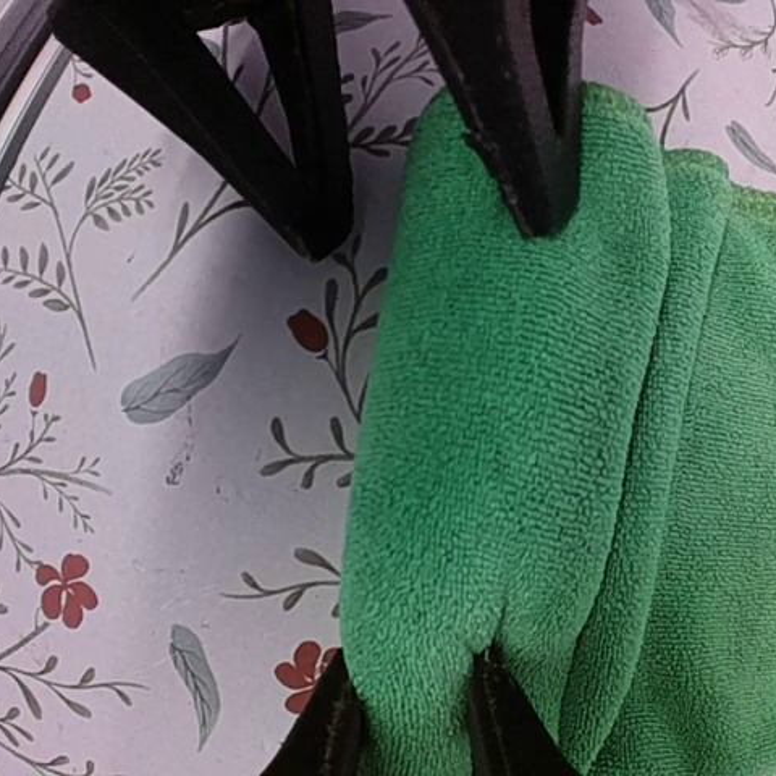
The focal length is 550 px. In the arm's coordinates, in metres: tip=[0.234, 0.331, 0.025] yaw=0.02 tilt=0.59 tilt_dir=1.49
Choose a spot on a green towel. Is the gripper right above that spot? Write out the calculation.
Green towel: at (641, 468)
Where the gripper would land: (415, 666)
Gap right in the picture: about 0.043 m
Gap up in the picture: about 0.036 m
Picture right, in the arm's axes = (cos(yaw), sin(yaw)) = (cos(0.02), sin(0.02)) = (1.000, 0.020)
Picture up, in the arm's axes = (-sin(yaw), cos(yaw)) = (-0.020, 1.000)
Move = gap right * picture right + gap up * picture up = 0.043 * (1.000, 0.020) + 0.036 * (-0.020, 1.000) = (0.042, 0.037) m
Goal = tip + move = (0.234, 0.331) + (0.042, 0.037) = (0.276, 0.368) m
Length of the move = sqrt(0.042^2 + 0.037^2) = 0.056 m
Lined up (within 0.02 m)? 0.056 >= 0.02, so no
